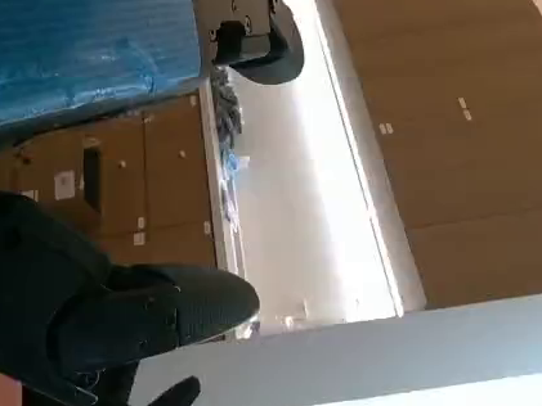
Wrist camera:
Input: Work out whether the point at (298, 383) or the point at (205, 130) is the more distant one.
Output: The point at (205, 130).
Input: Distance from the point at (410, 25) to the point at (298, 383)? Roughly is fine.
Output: About 6 ft.
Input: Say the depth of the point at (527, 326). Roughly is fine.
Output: About 3 ft.
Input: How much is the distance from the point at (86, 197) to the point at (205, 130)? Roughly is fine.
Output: About 2 ft.
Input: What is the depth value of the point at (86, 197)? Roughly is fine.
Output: About 6 ft.
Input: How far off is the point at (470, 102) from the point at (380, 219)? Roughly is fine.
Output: About 2 ft.
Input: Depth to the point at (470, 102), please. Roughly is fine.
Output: About 7 ft.
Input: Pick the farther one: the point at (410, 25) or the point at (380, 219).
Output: The point at (410, 25).
